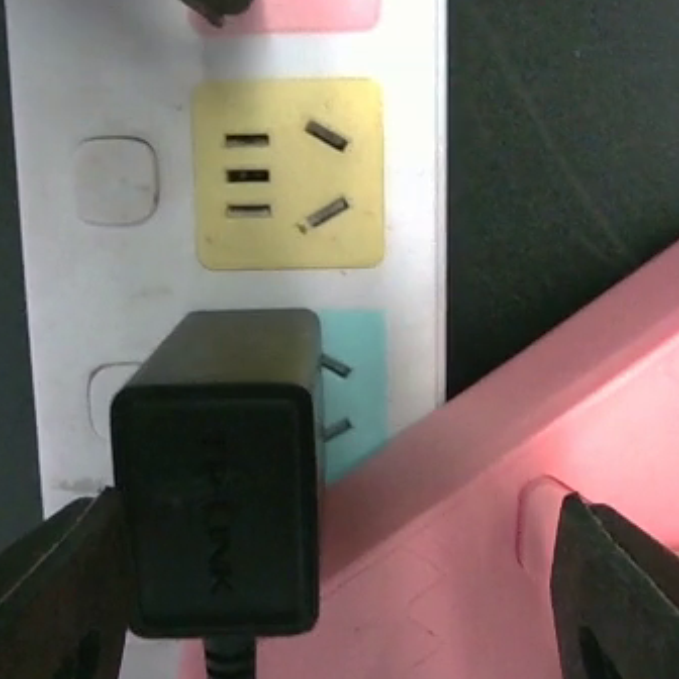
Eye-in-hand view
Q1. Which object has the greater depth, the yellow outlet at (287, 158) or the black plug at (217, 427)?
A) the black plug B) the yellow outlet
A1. B)

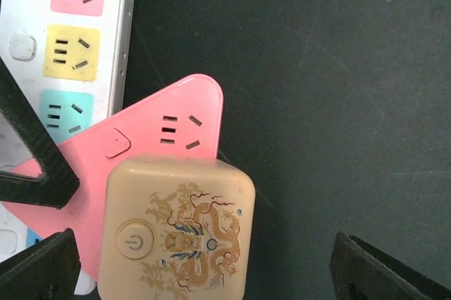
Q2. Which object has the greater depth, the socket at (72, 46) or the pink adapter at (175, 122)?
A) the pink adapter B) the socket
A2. B)

